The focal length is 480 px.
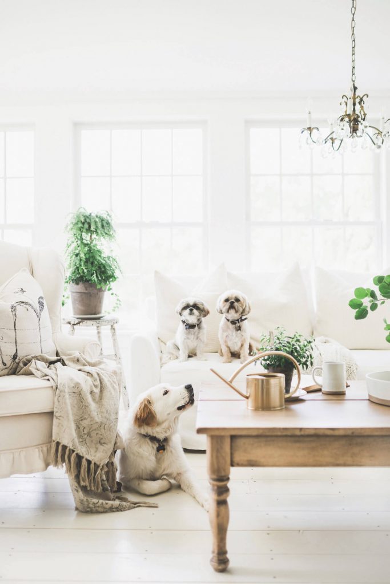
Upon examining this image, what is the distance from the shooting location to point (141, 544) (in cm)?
167

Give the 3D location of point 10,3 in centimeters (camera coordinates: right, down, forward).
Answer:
(-107, -168, 281)

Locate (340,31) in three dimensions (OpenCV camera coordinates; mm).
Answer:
(936, -1680, 3115)

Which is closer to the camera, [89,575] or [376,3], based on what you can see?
[89,575]

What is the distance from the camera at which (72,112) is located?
415 centimetres

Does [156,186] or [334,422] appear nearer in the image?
[334,422]

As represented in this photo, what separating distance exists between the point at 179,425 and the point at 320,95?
9.74 feet

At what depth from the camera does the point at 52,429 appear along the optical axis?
1.98m

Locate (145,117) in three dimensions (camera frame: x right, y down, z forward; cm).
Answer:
(-43, -150, 416)

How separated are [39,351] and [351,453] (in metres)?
1.46

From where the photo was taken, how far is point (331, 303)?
3.25 m

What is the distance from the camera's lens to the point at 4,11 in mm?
2889

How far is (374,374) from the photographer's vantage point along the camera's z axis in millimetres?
1774

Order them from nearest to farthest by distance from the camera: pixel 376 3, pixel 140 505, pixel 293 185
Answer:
pixel 140 505 → pixel 376 3 → pixel 293 185

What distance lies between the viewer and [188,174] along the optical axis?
427cm

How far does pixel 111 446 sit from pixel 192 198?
2.71 meters

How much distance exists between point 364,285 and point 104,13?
7.91 feet

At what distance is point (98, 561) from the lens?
1570 mm

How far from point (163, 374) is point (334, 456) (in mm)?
1398

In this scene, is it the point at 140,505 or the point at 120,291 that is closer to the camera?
the point at 140,505

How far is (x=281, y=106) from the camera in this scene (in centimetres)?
407

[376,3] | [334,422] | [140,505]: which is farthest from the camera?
[376,3]

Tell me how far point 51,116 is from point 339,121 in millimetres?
2624
